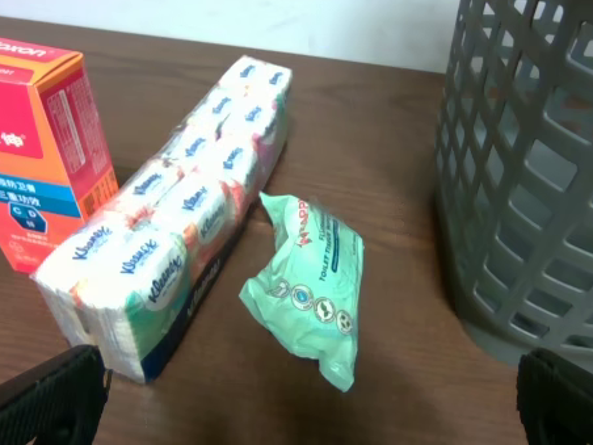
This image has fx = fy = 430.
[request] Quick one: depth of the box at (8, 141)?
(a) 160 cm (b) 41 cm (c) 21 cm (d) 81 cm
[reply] (c)
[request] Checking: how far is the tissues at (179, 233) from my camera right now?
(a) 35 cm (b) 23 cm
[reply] (b)
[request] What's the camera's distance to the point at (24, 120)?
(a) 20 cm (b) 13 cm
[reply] (a)
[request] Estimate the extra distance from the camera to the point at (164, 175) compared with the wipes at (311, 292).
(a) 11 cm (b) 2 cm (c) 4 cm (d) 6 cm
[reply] (c)
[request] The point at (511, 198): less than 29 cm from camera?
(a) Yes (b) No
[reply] (a)
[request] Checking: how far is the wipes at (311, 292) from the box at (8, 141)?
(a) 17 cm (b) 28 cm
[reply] (a)
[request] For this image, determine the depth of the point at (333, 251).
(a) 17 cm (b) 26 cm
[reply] (b)
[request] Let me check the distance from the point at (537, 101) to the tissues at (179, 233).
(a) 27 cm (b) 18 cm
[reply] (b)
